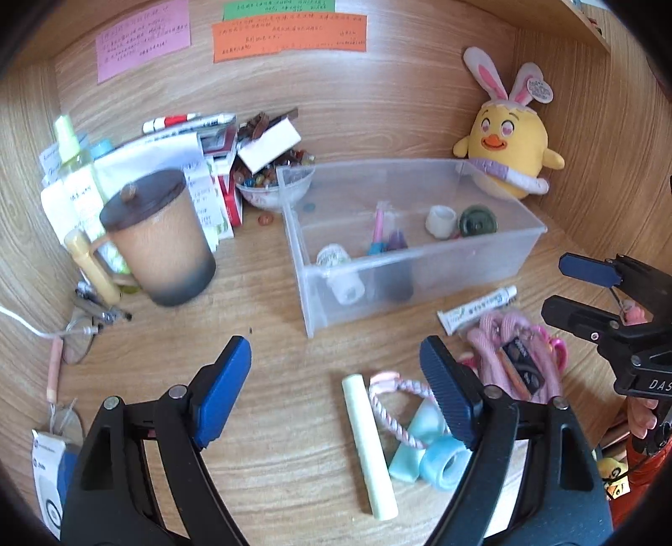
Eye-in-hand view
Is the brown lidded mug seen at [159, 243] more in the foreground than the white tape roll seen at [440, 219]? yes
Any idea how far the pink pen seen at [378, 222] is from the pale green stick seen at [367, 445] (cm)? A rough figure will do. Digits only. 25
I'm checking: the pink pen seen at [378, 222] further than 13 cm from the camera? yes
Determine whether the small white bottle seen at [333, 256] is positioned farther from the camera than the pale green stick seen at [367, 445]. yes
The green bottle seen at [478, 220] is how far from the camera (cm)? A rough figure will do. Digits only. 22
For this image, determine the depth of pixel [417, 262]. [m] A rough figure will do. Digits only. 0.18
